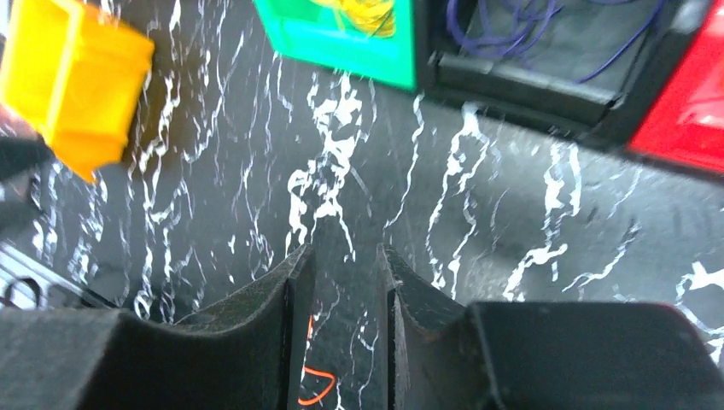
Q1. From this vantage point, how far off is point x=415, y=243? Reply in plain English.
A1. The distance from the camera to point x=415, y=243 is 27.3 cm.

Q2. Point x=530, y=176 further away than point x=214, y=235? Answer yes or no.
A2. no

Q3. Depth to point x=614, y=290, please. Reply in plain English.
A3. From where the picture was taken, point x=614, y=290 is about 21.8 cm away.

